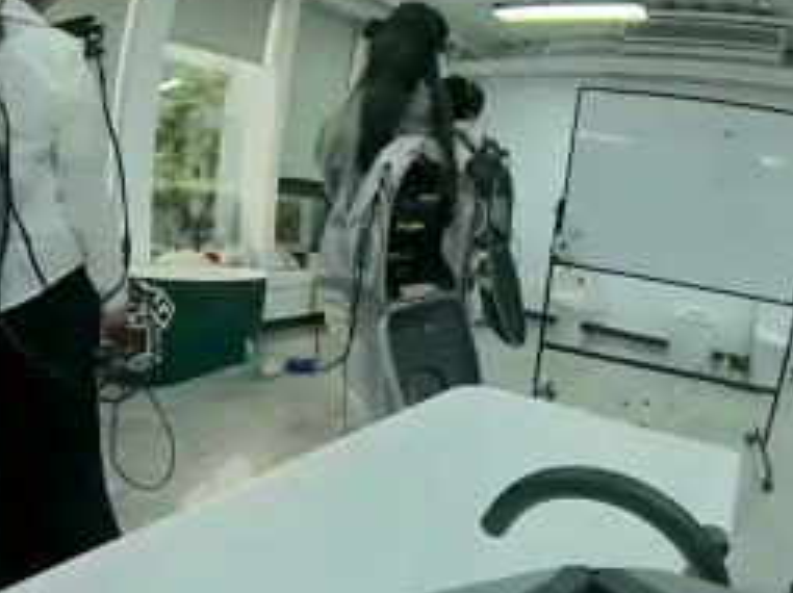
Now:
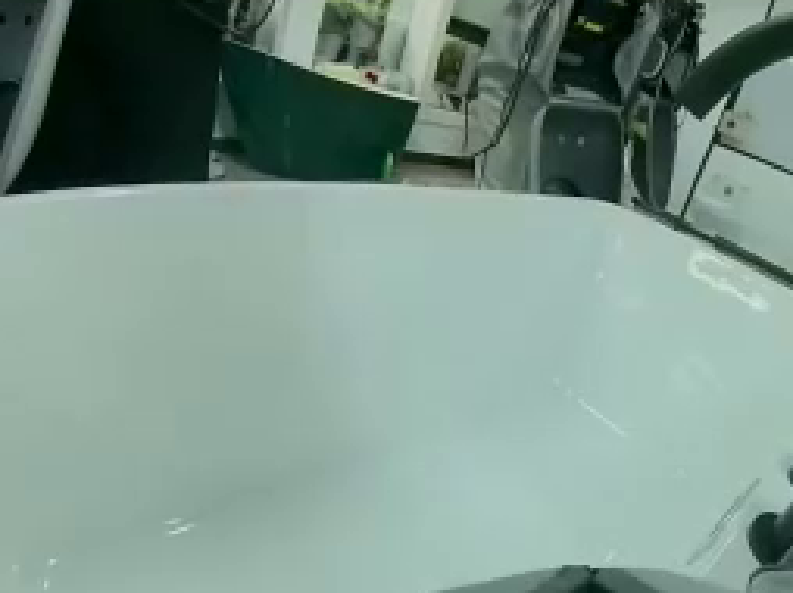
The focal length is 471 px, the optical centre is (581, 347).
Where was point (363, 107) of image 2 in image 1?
[215, 295]
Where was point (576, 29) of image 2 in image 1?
[398, 233]
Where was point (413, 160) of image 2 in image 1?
[271, 329]
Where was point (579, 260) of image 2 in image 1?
[456, 452]
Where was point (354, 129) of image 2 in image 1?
[211, 317]
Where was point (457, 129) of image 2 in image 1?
[309, 286]
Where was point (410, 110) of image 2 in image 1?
[259, 286]
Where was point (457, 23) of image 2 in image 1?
[286, 182]
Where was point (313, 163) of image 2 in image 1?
[175, 364]
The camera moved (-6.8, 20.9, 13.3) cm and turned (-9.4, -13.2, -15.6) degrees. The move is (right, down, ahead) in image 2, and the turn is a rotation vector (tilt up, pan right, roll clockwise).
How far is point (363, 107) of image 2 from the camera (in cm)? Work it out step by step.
Same point in image 1: (215, 295)
Lens distortion: too large to triangulate
Estimated depth ≈ 222.0 cm
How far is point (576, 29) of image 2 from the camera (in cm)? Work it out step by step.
Same point in image 1: (398, 233)
Lens distortion: too large to triangulate
Estimated depth ≈ 103.1 cm
